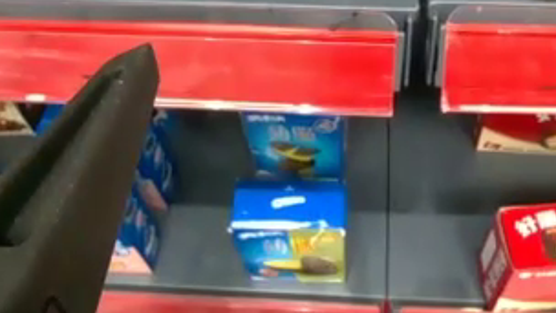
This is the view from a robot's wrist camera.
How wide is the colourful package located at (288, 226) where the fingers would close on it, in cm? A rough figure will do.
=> 10 cm
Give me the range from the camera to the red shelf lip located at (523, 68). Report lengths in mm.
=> Somewhere near 270 mm.
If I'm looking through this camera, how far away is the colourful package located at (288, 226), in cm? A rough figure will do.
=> 51 cm from the camera.
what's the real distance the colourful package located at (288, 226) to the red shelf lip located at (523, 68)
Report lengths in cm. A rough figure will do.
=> About 30 cm, straight-line.
